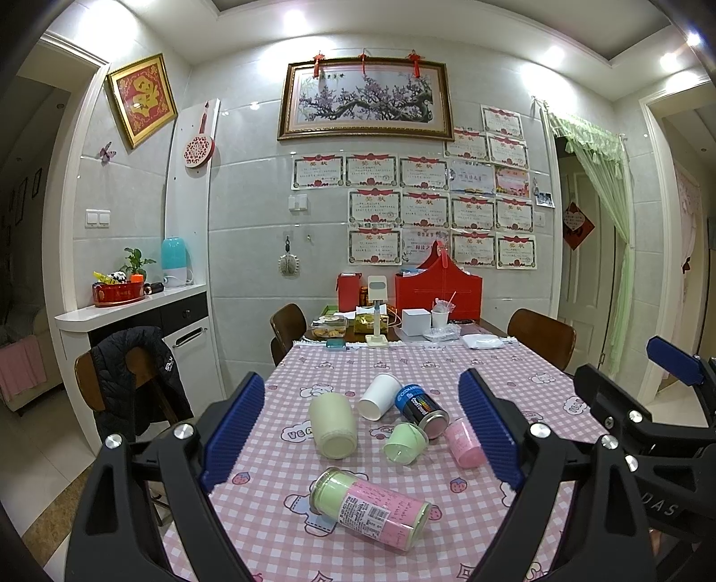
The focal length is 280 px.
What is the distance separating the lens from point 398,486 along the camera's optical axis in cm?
33.2

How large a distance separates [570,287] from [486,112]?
1.642 meters

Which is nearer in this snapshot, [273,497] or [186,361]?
[273,497]

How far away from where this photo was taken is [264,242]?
141.5 centimetres

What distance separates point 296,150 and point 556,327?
150.8 cm

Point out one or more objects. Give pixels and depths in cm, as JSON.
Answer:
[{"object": "small green cup", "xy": [404, 443], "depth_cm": 37.1}, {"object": "pale cream cup", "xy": [333, 431], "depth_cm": 38.3}, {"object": "jacket", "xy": [129, 380], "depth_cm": 65.5}, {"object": "white paper cup", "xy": [380, 396], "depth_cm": 51.2}]

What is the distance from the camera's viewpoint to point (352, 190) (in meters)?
1.357

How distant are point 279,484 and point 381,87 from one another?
1.741 metres

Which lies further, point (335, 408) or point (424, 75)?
point (424, 75)

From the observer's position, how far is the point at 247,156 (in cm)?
132.7

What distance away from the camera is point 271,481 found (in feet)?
1.085

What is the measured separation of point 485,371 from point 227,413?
0.755m

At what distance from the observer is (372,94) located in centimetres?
123.3

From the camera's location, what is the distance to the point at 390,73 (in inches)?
47.16

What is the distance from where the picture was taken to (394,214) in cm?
137.3

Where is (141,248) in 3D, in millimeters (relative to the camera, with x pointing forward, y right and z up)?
(1166, -1226, 285)

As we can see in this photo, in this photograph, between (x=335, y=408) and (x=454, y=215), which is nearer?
(x=335, y=408)

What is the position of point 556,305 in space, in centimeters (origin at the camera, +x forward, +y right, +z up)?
(142.6, 123.5, -3.4)
